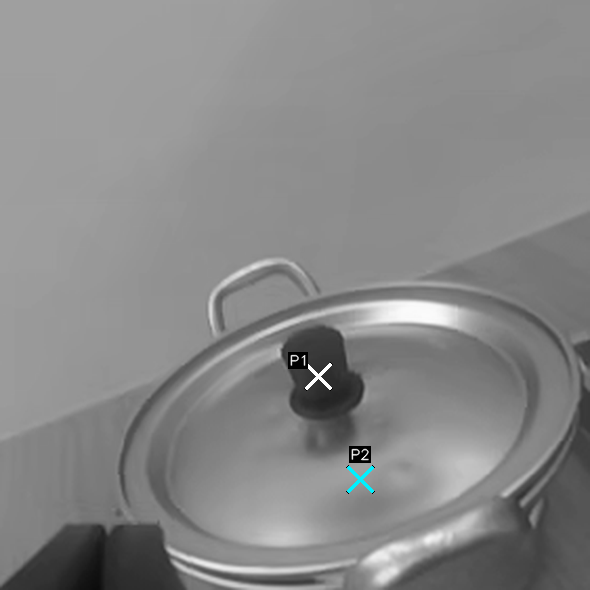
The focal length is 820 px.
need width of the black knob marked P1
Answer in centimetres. 2.1 cm
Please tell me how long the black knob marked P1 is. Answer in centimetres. 3.4 cm
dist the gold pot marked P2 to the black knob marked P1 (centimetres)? 4.2 cm
